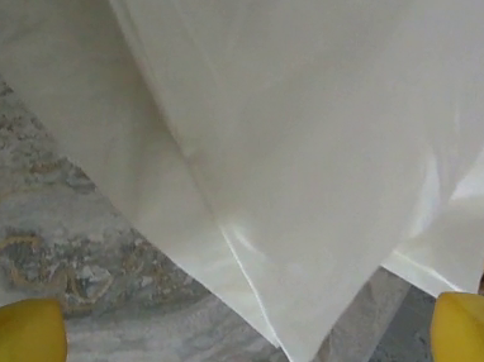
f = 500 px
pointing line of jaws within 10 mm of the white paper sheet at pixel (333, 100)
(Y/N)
N
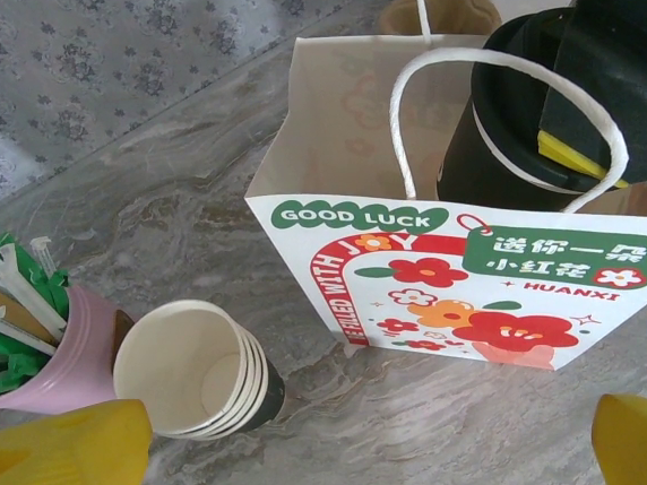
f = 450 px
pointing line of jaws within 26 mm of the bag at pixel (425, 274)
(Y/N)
N
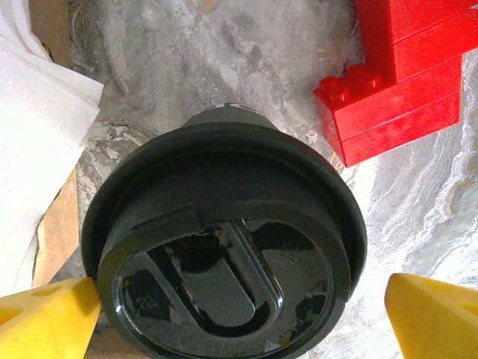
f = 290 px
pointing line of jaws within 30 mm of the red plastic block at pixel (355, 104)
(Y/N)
N
